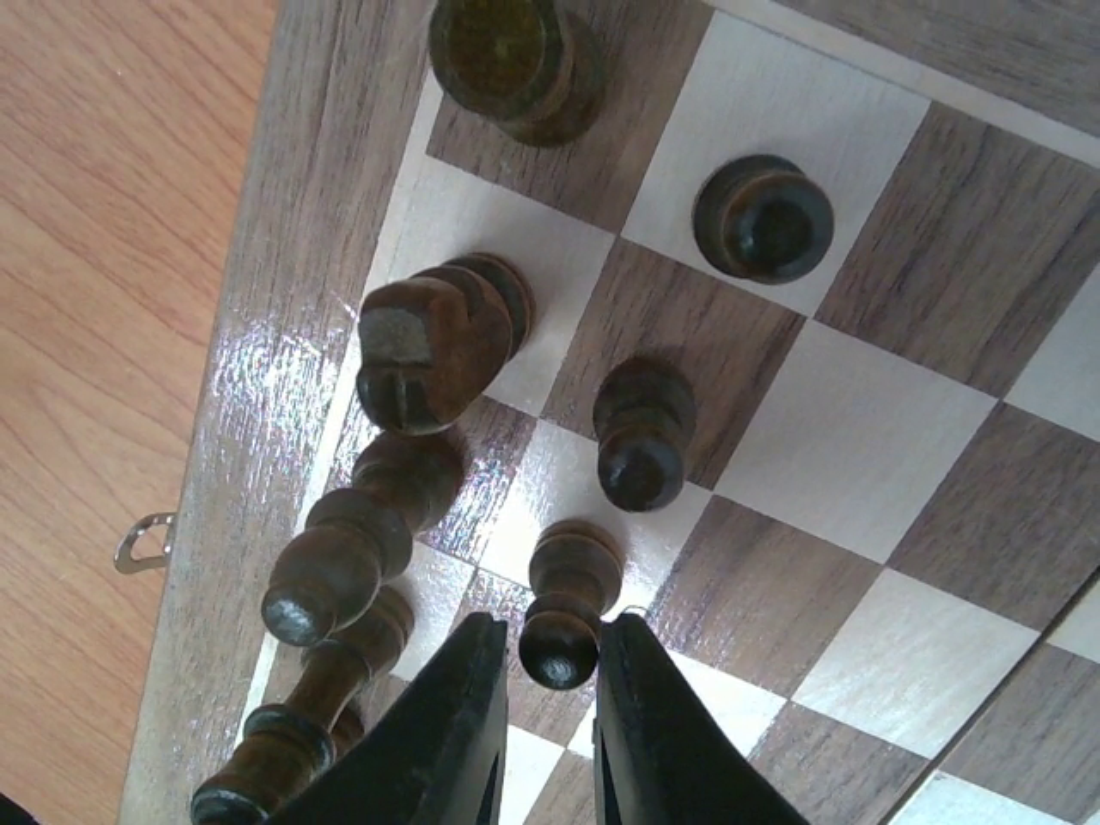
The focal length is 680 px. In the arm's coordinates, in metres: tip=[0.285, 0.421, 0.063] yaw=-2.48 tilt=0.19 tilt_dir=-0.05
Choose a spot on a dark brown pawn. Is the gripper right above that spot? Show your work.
Dark brown pawn: at (643, 413)
Where the gripper would land: (558, 650)
Error right in the picture ~ 0.011 m
Error up in the picture ~ 0.035 m
Picture right, in the arm's axes = (cos(yaw), sin(yaw)) = (cos(-2.48), sin(-2.48)) = (-0.789, -0.614)
Picture up, in the arm's axes = (-sin(yaw), cos(yaw)) = (0.614, -0.789)
Move = error right * picture right + error up * picture up = 0.011 * (-0.789, -0.614) + 0.035 * (0.614, -0.789) = (0.013, -0.034) m
Goal = tip + move = (0.285, 0.421) + (0.013, -0.034) = (0.298, 0.387) m
Length of the move = sqrt(0.013**2 + (-0.034)**2) = 0.036 m
Lined up (within 0.02 m)? 0.036 >= 0.02, so no
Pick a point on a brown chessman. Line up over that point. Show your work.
Brown chessman: at (440, 330)
Where the gripper would land: (558, 650)
Error right in the picture ~ -0.010 m
Error up in the picture ~ 0.049 m
Picture right, in the arm's axes = (cos(yaw), sin(yaw)) = (cos(-2.48), sin(-2.48)) = (-0.789, -0.614)
Picture up, in the arm's axes = (-sin(yaw), cos(yaw)) = (0.614, -0.789)
Move = error right * picture right + error up * picture up = -0.010 * (-0.789, -0.614) + 0.049 * (0.614, -0.789) = (0.038, -0.033) m
Goal = tip + move = (0.285, 0.421) + (0.038, -0.033) = (0.323, 0.388) m
Length of the move = sqrt(0.038**2 + (-0.033)**2) = 0.050 m
Lined up before the move (within 0.02 m)? 0.050 >= 0.02, so no
